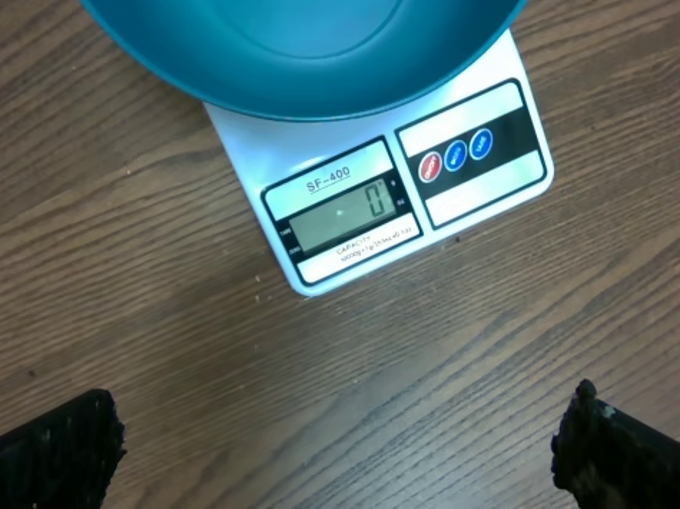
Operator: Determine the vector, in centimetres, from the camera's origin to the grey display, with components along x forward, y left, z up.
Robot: (23.5, -0.7, 2.3)
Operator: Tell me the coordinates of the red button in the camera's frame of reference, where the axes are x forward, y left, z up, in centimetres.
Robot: (23.5, -4.1, 4.4)
